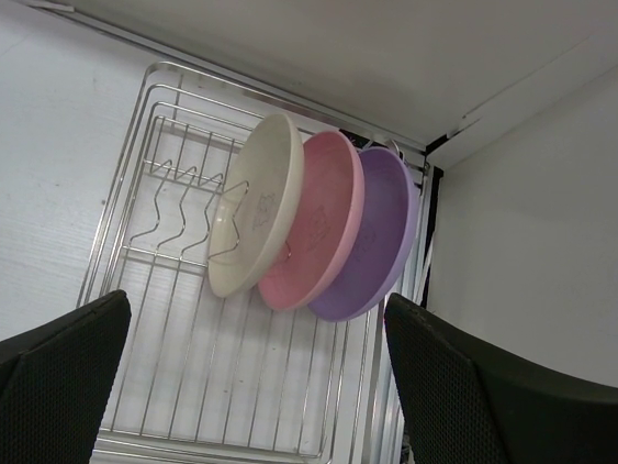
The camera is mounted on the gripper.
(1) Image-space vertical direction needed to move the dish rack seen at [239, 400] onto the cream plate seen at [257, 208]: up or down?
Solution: Up.
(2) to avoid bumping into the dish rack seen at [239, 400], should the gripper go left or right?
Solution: Right.
